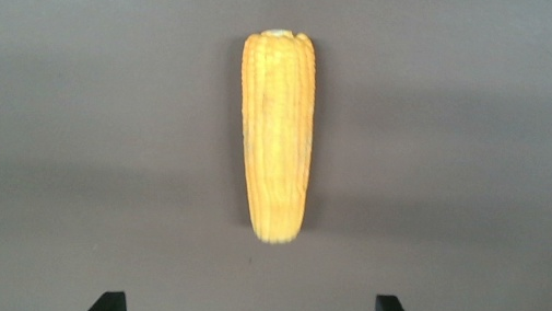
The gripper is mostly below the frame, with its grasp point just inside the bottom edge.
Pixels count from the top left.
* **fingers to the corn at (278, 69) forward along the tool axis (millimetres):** 124
